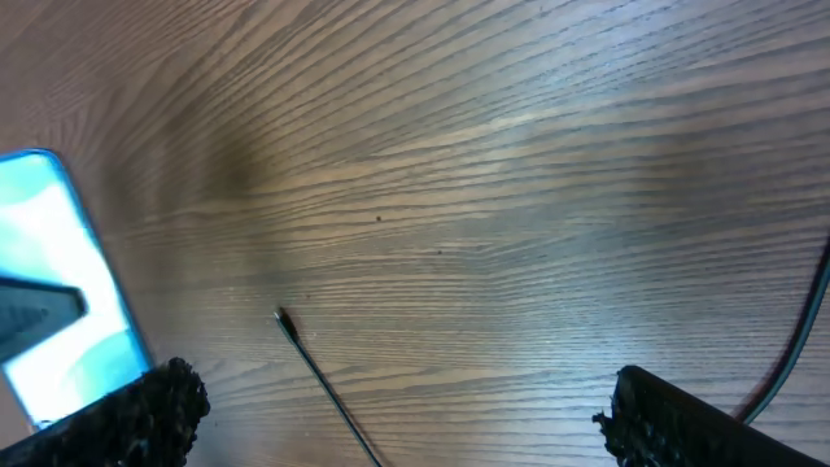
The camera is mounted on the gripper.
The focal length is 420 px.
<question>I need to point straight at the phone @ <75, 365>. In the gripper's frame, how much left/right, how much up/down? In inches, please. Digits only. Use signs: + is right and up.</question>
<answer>-6.6, -3.0</answer>
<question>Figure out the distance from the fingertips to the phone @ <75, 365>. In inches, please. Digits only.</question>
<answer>8.1</answer>
